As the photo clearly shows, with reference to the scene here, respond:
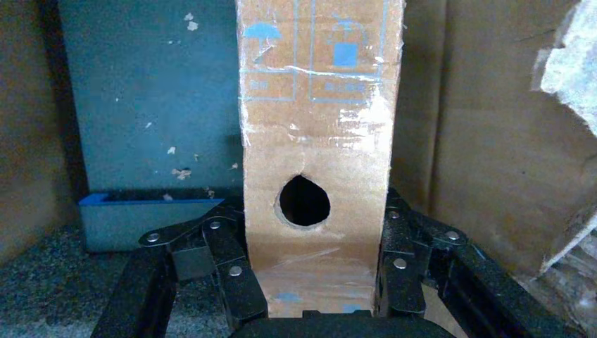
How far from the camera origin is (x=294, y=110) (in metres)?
0.097

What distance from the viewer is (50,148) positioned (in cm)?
23.7

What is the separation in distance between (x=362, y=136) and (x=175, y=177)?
16.5 cm

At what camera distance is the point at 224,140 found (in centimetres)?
21.7

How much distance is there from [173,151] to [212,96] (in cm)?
4.8

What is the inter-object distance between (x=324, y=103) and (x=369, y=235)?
49 mm

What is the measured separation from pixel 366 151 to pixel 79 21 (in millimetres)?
203

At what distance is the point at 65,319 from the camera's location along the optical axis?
0.552 ft

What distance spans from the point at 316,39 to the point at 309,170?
0.133ft

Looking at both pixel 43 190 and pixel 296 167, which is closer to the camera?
pixel 296 167

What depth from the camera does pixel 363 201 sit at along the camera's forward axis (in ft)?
0.344

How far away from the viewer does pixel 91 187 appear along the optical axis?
0.219 meters

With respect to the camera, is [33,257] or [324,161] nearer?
[324,161]

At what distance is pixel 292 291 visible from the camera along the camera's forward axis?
0.116 meters

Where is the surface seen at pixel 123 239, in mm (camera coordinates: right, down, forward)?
(-126, 48, 217)

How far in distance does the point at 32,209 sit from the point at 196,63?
0.547ft

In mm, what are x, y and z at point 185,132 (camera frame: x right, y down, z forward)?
(-80, -28, 213)

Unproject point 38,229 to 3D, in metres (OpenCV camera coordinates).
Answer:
(-0.200, 0.043, 0.232)

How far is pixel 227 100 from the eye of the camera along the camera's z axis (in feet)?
0.689

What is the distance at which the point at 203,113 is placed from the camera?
0.691 ft
